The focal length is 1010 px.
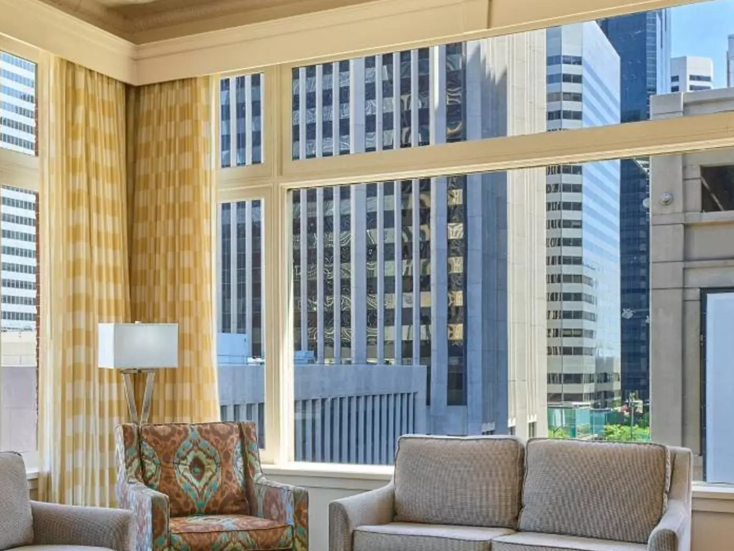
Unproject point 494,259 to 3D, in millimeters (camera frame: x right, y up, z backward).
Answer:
(720, 84, -6112)

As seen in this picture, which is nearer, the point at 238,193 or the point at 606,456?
the point at 606,456

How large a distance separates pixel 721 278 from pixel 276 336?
8.37 ft

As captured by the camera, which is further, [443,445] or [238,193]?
[238,193]

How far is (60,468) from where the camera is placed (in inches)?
222

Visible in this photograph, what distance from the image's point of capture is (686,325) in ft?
18.3

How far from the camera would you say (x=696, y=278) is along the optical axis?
18.3 ft

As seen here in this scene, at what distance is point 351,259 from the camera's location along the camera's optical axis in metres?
6.40

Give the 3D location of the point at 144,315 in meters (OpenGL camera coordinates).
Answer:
(-1.44, -0.25, -6.47)

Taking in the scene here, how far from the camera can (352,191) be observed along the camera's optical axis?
6411 millimetres

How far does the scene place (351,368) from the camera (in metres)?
6.35

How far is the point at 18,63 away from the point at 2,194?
31.3 inches

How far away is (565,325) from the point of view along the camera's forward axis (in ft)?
19.2

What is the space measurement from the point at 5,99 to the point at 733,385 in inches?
167

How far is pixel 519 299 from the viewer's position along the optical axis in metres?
6.00

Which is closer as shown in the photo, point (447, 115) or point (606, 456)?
point (606, 456)

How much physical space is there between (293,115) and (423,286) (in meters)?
1.37

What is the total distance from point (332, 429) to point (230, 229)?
1.46m

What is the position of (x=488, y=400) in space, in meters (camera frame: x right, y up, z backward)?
(0.69, -0.73, -6.00)

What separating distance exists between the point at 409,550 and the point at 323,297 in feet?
6.74

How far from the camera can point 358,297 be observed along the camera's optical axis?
6.37m
